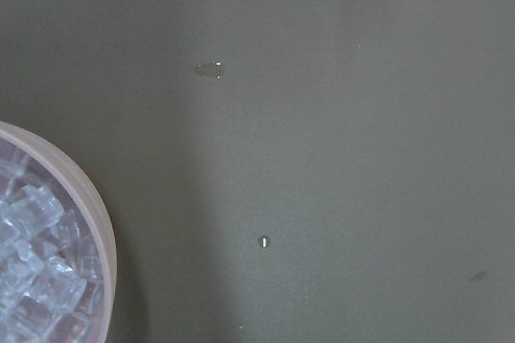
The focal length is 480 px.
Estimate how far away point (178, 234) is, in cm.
36.8
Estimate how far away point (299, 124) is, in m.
0.361
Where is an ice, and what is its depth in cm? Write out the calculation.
Position in the image: (69, 334)
Edge pixels: (55, 324), (84, 338)
Apparent size = sqrt((84 - 55)^2 + (338 - 324)^2) = 32 px
True size: about 2.1 cm
Depth = focal length * true size / apparent size = 480 * 2.1 / 32 = 31.5 cm
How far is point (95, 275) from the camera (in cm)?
31.1
